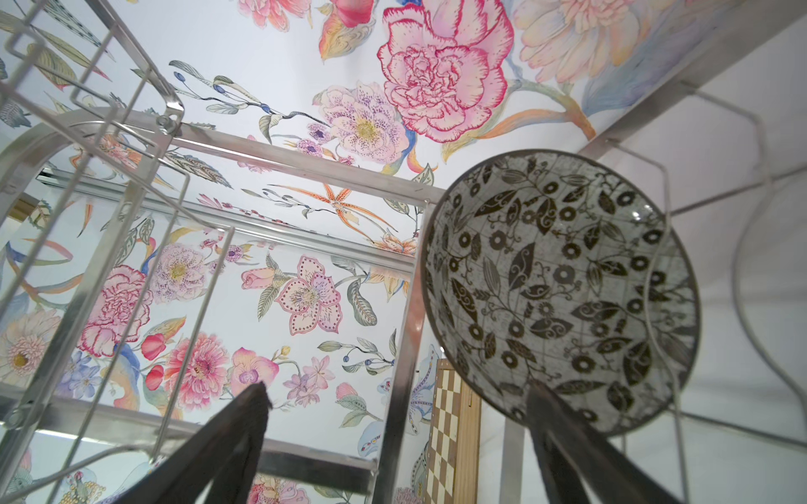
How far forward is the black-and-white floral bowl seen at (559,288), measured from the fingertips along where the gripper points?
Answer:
7.3 centimetres.
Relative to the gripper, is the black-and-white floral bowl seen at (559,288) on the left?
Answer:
No.
